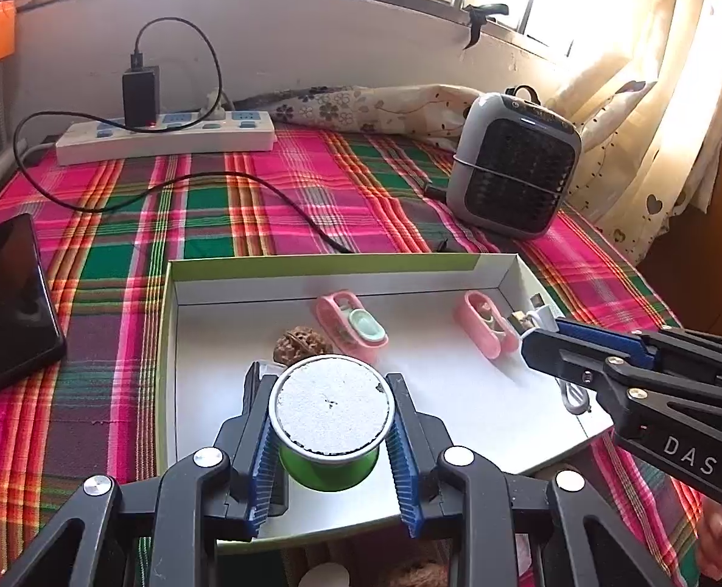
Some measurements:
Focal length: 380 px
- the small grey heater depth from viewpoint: 308 mm
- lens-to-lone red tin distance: no lone red tin visible
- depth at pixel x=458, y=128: 498 mm
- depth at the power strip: 335 mm
